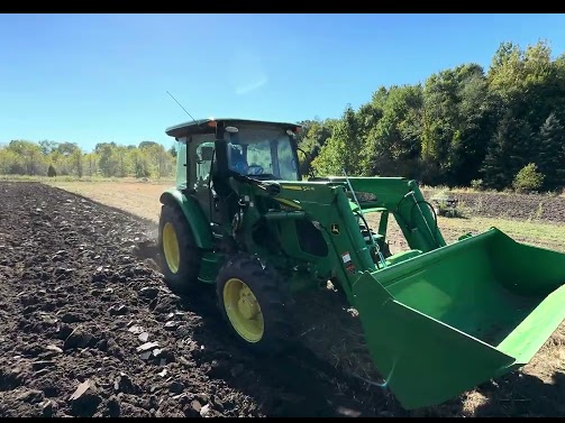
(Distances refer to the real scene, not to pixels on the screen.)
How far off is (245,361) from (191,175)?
300cm

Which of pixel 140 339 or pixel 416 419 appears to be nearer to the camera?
pixel 416 419

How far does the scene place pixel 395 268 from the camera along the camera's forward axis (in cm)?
327

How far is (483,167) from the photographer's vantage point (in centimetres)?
3053

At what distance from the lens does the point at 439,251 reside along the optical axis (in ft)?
12.4

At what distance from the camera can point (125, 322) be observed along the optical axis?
4813 millimetres

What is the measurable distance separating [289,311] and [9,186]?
31884 millimetres

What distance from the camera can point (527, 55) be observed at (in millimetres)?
33963

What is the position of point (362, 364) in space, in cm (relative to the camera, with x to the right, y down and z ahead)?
(82, 155, 391)

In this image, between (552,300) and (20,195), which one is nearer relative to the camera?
(552,300)

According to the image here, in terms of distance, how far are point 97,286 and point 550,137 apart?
3246cm

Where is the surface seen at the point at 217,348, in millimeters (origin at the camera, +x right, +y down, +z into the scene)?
(-683, 1453, 4163)

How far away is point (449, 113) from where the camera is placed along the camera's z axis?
3421cm

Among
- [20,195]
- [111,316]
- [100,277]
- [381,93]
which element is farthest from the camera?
[381,93]

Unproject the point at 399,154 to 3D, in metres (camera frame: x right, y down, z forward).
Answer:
(11.06, -5.40, 36.20)

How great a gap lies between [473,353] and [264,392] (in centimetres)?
185

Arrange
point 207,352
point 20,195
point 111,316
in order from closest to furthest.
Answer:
1. point 207,352
2. point 111,316
3. point 20,195

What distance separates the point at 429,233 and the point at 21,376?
4403 millimetres

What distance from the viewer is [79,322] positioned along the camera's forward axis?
192 inches

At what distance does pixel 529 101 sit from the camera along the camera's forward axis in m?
31.6

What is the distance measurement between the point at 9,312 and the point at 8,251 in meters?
3.67

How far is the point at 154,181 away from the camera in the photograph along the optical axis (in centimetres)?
4962

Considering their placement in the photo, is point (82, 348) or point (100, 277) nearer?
point (82, 348)
